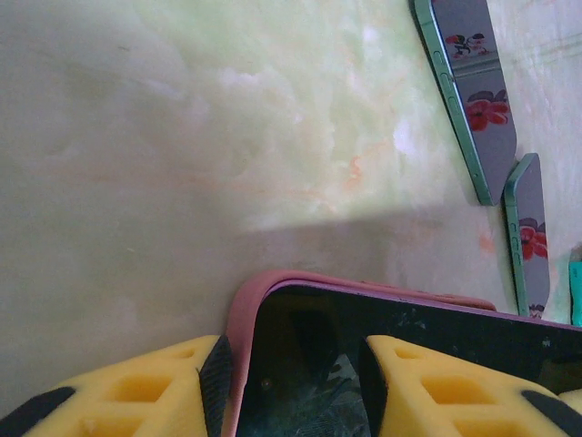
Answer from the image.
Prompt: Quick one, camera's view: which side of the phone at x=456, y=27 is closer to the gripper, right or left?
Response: Left

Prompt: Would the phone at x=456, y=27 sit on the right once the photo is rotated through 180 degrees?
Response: No

